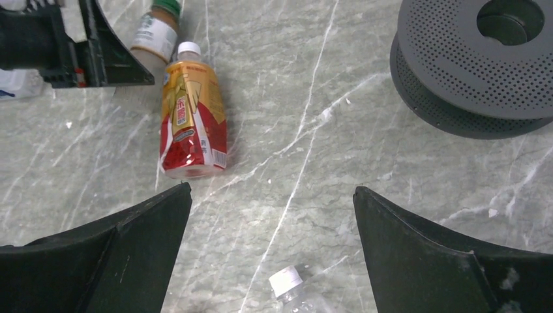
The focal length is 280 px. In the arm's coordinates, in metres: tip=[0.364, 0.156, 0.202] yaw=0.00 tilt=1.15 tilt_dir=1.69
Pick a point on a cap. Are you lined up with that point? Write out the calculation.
Cap: pixel (285, 280)
Spot straight below the gripper: (320, 213)
Gap right in the image ≈ -0.032 m
Gap up in the image ≈ -0.068 m
Image right, in the arm's axes = (cos(yaw), sin(yaw)) = (cos(0.00), sin(0.00)) = (1.000, 0.000)
Image up, in the arm's axes = (-sin(yaw), cos(yaw)) = (0.000, 1.000)
Move = gap right × image right + gap up × image up = -0.032 × (1.000, 0.000) + (-0.068) × (0.000, 1.000) = (-0.032, -0.068) m
Goal = tip + move = (0.364, 0.156) + (-0.032, -0.068) = (0.332, 0.088) m
Length of the move = √((-0.032)² + (-0.068)²) = 0.075 m
Lined up (within 0.02 m)? 0.075 ≥ 0.02, so no
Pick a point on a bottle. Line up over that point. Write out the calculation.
Bottle: pixel (300, 301)
Spot straight below the gripper: (320, 213)
Gap right in the image ≈ -0.025 m
Gap up in the image ≈ -0.095 m
Image right, in the arm's axes = (cos(yaw), sin(yaw)) = (cos(0.00), sin(0.00)) = (1.000, 0.000)
Image up, in the arm's axes = (-sin(yaw), cos(yaw)) = (0.000, 1.000)
Move = gap right × image right + gap up × image up = -0.025 × (1.000, 0.000) + (-0.095) × (0.000, 1.000) = (-0.025, -0.095) m
Goal = tip + move = (0.364, 0.156) + (-0.025, -0.095) = (0.339, 0.061) m
Length of the move = √((-0.025)² + (-0.095)²) = 0.098 m
Lined up before the move (within 0.02 m)? 0.098 ≥ 0.02, so no
